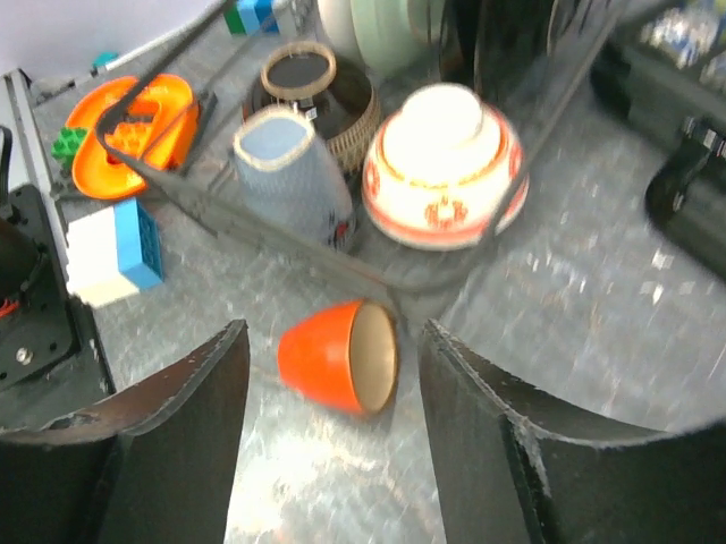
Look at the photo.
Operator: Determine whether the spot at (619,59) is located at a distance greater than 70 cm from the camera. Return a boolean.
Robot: False
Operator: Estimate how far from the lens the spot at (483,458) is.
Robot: I'd estimate 8.3 cm.
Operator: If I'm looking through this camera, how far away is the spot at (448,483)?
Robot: It's about 10.8 cm away.
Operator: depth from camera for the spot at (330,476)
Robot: It's roughly 28.3 cm from the lens.
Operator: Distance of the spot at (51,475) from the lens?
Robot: Looks like 4.6 cm.
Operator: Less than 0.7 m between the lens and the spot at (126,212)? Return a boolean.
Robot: True
